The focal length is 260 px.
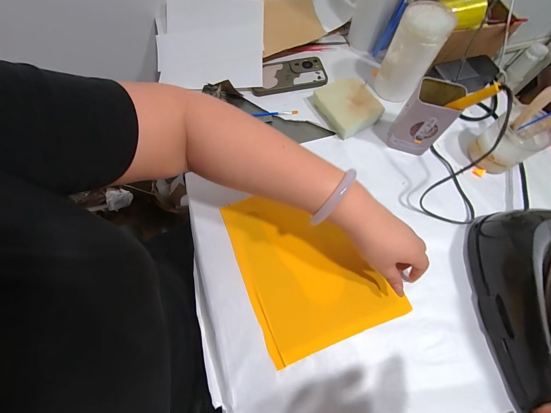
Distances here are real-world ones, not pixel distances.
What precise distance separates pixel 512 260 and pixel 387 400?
0.267 m

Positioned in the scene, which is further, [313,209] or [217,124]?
[313,209]

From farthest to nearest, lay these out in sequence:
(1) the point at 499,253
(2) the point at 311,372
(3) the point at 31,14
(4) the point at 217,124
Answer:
(3) the point at 31,14
(1) the point at 499,253
(2) the point at 311,372
(4) the point at 217,124

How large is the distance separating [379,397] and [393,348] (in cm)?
6.4

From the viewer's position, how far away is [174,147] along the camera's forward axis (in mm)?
278

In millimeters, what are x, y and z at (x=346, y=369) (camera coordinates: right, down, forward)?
(95, 220, 344)

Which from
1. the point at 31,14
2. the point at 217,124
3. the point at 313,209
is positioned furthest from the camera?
the point at 31,14

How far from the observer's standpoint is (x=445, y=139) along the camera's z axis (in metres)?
0.501

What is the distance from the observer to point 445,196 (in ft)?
1.433

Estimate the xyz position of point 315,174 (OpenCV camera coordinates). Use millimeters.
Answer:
(46, -37, 291)

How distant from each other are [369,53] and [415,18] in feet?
0.624

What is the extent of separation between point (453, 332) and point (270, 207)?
32.3 centimetres

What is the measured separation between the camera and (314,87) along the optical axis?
0.540m

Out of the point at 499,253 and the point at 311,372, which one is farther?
the point at 499,253

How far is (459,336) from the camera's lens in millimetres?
363

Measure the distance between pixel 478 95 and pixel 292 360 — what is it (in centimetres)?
44.2

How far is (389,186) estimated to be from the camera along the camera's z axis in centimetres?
45.7

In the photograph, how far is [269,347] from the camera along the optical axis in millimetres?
354

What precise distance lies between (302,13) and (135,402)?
0.766 meters

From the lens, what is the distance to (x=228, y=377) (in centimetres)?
34.1

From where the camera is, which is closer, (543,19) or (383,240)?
(383,240)

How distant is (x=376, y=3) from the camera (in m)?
0.531

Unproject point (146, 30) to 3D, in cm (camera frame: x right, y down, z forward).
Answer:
(-31.0, -42.2, 61.4)
